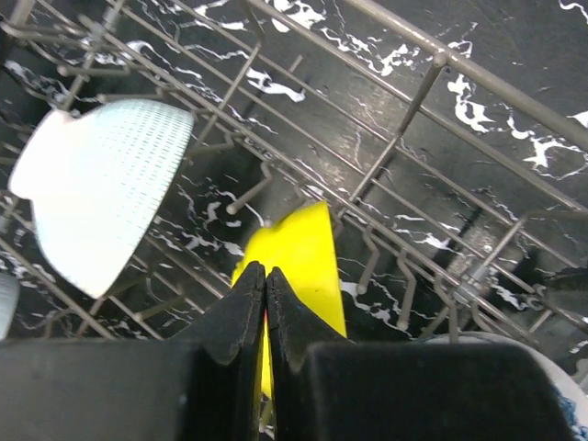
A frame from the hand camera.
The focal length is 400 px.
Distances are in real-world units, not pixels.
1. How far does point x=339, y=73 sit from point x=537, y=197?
around 0.162 m
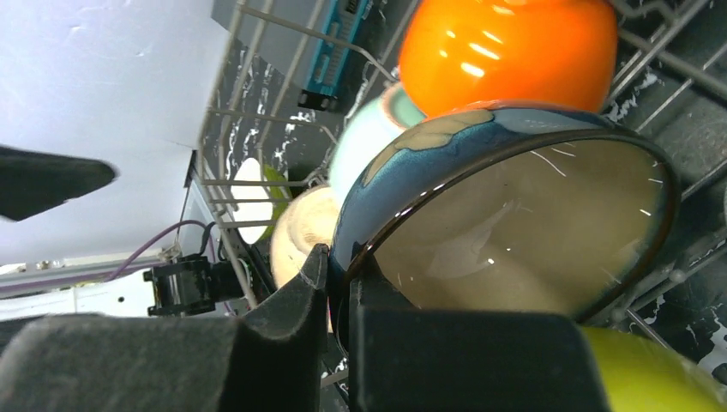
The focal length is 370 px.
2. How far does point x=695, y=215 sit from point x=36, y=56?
around 0.745 m
